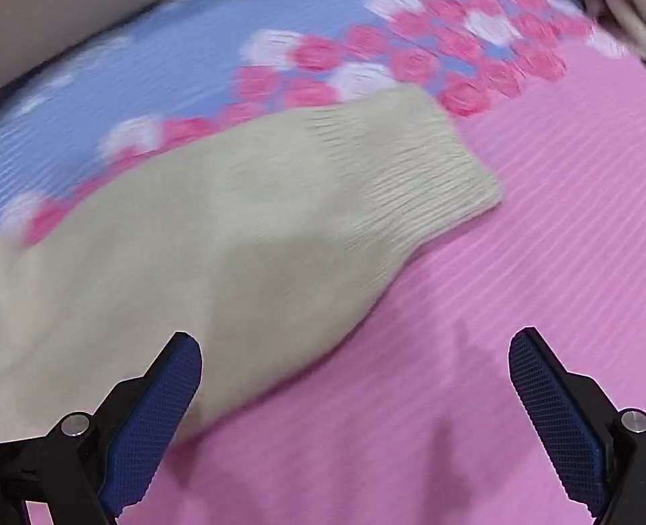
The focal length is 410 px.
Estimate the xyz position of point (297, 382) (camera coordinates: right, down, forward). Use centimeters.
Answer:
(-1.1, 4.9, 16.3)

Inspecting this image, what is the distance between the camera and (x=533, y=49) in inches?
9.30

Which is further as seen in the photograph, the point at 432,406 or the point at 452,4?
the point at 452,4

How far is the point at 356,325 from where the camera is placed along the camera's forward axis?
16.9 cm

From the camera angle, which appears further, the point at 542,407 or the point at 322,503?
the point at 322,503

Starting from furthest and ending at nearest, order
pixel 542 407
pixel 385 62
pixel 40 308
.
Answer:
pixel 385 62
pixel 40 308
pixel 542 407

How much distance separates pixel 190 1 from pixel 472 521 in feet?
1.298

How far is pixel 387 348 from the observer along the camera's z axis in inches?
6.46

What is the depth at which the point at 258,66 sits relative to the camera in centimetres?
24.2

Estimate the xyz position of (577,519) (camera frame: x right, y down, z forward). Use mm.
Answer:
(101, 110, 123)

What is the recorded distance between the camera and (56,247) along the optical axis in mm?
190

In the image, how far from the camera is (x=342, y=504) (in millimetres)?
140

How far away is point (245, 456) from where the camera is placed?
154mm

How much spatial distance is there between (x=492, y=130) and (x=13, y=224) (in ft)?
0.991

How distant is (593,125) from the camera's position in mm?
207

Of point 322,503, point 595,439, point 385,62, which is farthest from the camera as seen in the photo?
point 385,62

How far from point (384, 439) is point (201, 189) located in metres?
0.136

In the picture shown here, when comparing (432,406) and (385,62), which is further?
(385,62)

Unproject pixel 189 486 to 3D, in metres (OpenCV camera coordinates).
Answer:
(-0.058, 0.095, 0.151)

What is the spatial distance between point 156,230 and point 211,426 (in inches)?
3.58

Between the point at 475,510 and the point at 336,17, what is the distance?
30.1cm

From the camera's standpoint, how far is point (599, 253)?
6.76 inches

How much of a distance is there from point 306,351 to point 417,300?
0.051m
